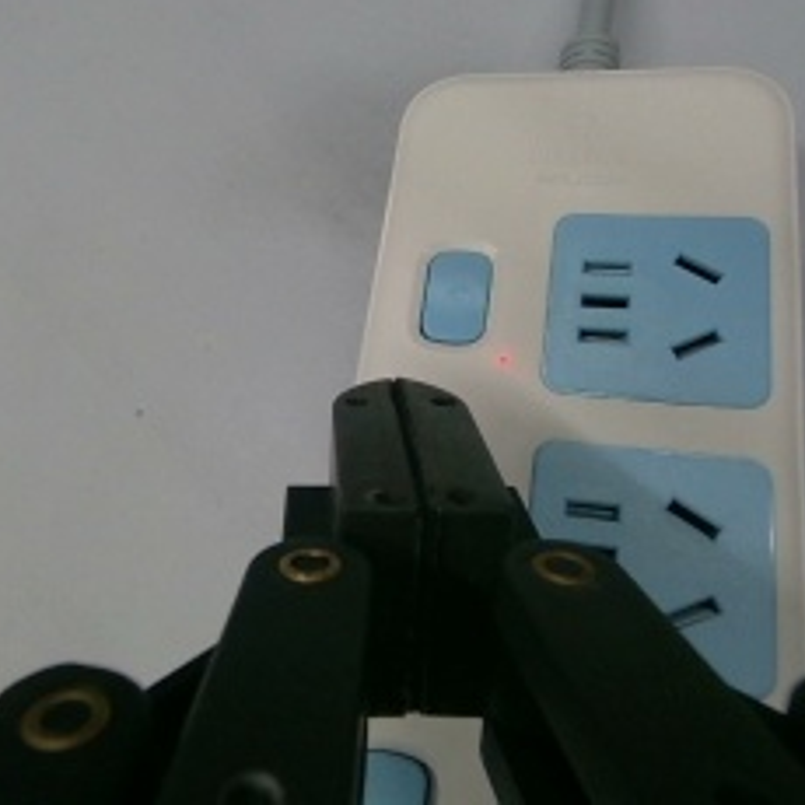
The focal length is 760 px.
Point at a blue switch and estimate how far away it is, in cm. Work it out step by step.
Location: (456, 288)
Edges: (424, 293), (489, 302)
Span in the image = √((489 - 424)² + (302 - 293)²) = 66 px
Actual span ≈ 1.2 cm
Distance = focal length · actual span / span in the image = 760 · 1.2 / 66 = 13.8 cm
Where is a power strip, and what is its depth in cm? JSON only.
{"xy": [586, 288], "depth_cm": 12.9}
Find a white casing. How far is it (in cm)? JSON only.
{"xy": [530, 148], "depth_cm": 14.2}
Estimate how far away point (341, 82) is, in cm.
19.5
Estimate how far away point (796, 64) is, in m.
0.17
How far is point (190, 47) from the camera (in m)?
0.21
